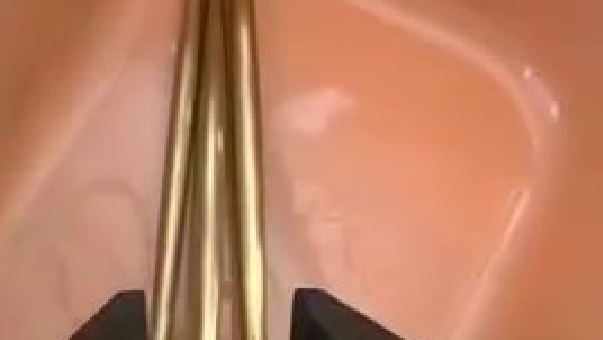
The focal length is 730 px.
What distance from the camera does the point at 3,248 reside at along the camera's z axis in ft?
0.526

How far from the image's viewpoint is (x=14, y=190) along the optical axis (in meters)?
0.164

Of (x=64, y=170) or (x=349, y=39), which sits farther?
(x=349, y=39)

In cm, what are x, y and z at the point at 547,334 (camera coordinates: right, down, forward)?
(5.0, 3.5, 16.5)

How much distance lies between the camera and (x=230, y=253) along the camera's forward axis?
6.65 inches

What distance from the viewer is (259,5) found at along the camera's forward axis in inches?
7.75

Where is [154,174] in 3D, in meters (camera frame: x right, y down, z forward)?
(-0.036, 0.001, 0.174)

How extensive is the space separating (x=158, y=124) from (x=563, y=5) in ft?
0.319

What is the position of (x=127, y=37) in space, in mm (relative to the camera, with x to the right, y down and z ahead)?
(-44, -34, 184)

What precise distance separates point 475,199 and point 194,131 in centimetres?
7.0

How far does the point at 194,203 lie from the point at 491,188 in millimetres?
73

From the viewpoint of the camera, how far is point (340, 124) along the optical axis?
19.0 centimetres

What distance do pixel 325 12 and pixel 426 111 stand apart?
37 millimetres

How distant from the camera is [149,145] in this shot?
0.176 meters

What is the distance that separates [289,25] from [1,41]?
7.9 cm

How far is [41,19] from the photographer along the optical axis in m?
0.156

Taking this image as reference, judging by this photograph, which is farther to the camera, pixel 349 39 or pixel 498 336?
pixel 349 39

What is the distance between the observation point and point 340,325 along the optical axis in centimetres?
9.4

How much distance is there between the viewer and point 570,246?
178mm
